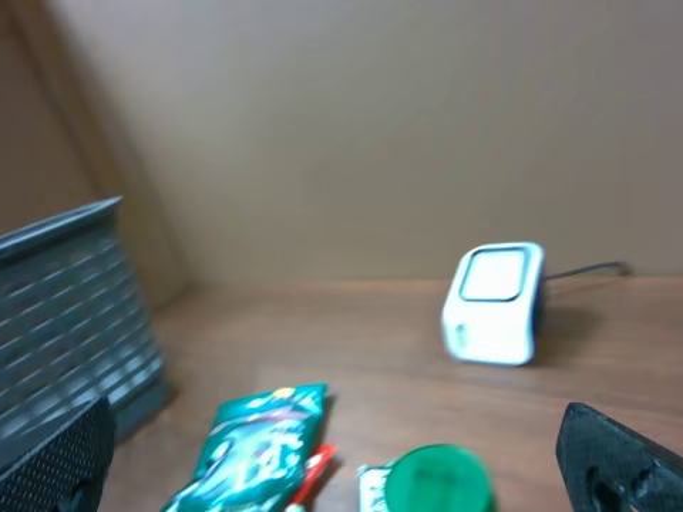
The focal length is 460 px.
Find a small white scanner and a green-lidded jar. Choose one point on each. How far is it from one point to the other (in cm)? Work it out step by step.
Small white scanner: pixel (494, 300), depth: about 48.3 cm
Green-lidded jar: pixel (437, 482), depth: about 27.4 cm
Offset across the image: about 13.7 cm
Depth offset = 48.3 - 27.4 = 20.9 cm
Distance = sqrt(offset across the image^2 + depth offset^2) = sqrt(13.7^2 + 20.9^2) = 25.0 cm
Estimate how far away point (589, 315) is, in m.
0.515
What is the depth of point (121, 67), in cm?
91.9
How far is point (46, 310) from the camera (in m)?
0.519
